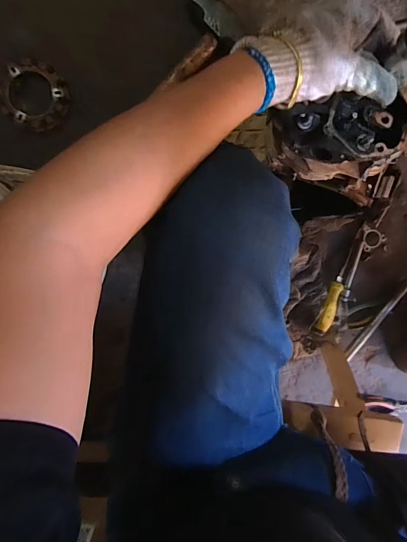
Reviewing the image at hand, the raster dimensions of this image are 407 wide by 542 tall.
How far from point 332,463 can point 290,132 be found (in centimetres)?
34.2

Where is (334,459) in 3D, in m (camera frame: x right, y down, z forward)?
(0.131, 0.187, 0.346)

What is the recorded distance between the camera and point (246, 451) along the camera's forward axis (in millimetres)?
339

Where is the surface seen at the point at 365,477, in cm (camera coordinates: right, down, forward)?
(16.6, 20.8, 34.9)

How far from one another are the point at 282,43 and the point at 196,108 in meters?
0.090

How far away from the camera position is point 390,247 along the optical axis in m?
0.701

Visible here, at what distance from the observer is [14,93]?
0.644 m

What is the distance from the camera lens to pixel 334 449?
0.362 metres

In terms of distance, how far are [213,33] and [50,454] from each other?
65.8 centimetres

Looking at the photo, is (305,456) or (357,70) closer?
(357,70)

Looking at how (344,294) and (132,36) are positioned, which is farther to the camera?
(344,294)

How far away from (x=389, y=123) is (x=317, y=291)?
0.408 meters

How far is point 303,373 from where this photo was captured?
761 millimetres

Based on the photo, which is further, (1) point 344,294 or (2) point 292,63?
(1) point 344,294

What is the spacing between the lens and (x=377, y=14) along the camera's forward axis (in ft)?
0.789

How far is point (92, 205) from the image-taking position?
0.630 ft

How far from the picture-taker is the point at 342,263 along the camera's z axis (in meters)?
0.697

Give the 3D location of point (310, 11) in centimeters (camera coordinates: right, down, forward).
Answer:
(8.0, -19.4, 24.0)

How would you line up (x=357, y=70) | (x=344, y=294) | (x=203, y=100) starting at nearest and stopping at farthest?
(x=203, y=100) < (x=357, y=70) < (x=344, y=294)

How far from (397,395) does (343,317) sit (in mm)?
235

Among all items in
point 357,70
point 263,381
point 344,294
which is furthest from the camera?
point 344,294

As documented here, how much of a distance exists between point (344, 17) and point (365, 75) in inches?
1.93

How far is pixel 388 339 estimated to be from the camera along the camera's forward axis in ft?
2.399
